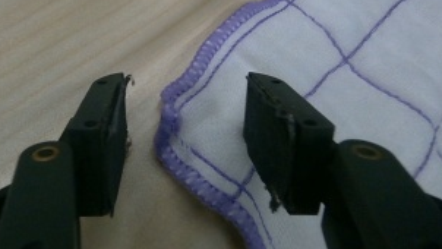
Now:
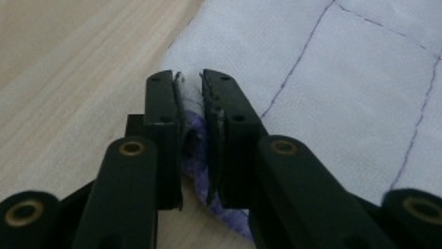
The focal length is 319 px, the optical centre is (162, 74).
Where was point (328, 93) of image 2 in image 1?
out of view
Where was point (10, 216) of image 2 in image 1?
on the gripper
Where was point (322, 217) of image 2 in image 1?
on the gripper
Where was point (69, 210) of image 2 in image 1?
on the gripper
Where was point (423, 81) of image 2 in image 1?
out of view
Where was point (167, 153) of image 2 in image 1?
on the gripper
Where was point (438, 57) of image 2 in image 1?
out of view
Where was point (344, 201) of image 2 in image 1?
on the gripper
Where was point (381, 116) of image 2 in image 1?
out of view
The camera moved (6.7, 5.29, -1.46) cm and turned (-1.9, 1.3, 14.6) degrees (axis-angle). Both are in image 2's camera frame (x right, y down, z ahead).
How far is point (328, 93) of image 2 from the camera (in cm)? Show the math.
In image 1: out of view, so can't triangulate
Depth ≈ 10.4 cm
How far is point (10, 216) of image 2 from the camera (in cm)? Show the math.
In image 1: it moves with the camera, so can't triangulate
Depth ≈ 5.6 cm
